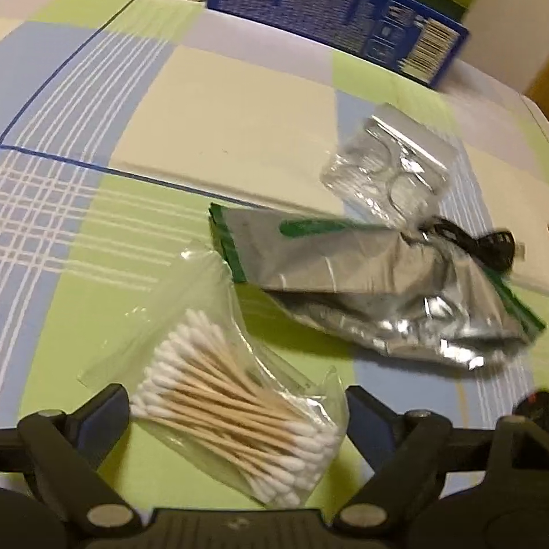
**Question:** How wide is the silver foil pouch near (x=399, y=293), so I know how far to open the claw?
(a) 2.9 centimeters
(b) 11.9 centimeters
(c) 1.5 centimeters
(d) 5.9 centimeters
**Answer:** d

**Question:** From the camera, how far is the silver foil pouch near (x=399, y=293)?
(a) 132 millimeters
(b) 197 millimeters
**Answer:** b

